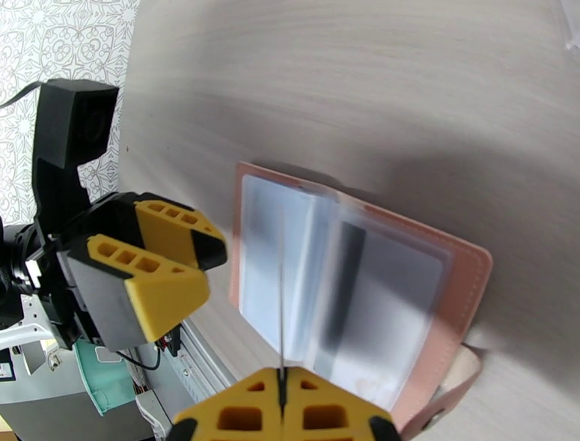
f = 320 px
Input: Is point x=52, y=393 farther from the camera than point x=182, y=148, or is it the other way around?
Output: point x=52, y=393
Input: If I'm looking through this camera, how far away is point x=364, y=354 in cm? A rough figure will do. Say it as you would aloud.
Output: thirteen centimetres
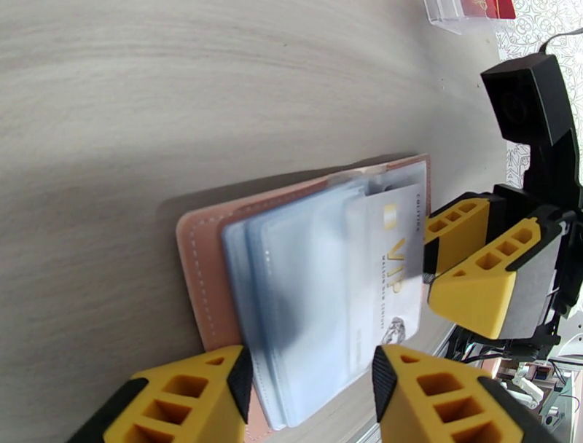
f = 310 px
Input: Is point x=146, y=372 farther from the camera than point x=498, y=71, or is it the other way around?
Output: point x=498, y=71
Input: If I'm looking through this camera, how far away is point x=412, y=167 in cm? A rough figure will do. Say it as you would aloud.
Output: fifteen centimetres
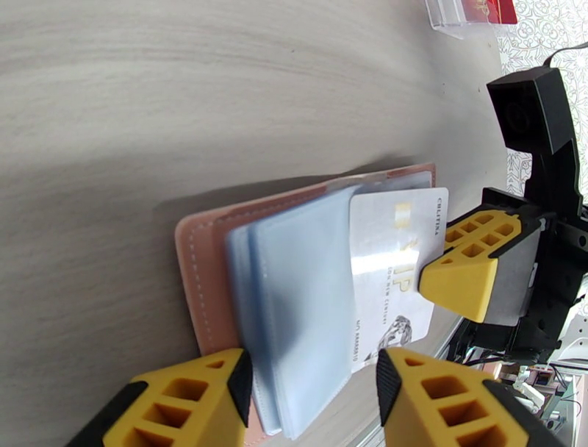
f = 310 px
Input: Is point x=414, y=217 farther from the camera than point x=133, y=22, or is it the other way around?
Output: point x=414, y=217
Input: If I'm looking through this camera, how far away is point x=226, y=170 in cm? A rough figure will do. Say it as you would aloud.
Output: nine centimetres
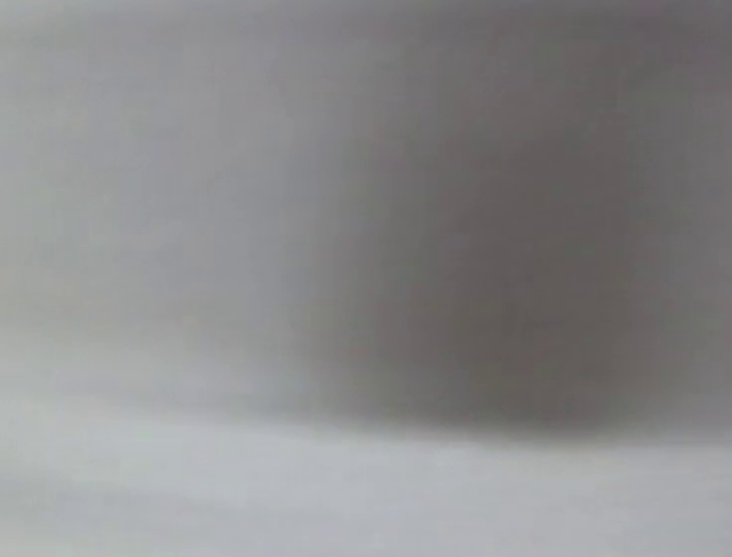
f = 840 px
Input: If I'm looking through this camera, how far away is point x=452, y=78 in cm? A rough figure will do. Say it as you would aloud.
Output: twelve centimetres
